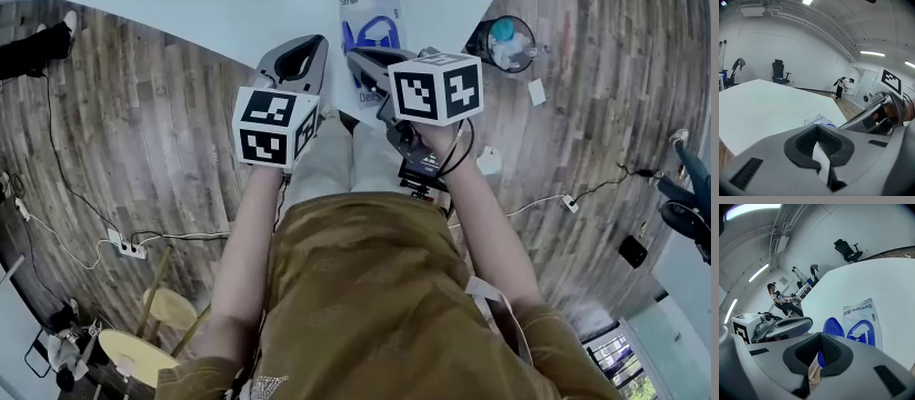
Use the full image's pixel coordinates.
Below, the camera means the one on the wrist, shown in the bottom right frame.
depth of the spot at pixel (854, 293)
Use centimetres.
Close to 22.4 centimetres.

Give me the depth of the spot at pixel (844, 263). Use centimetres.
The camera is 201.0 centimetres from the spot at pixel (844, 263).

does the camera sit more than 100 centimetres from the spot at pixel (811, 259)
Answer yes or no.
yes

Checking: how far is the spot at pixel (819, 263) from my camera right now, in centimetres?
245.2 centimetres from the camera.

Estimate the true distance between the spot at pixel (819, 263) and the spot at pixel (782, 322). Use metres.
Approximately 3.003 metres.

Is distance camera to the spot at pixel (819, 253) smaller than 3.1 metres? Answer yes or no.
yes

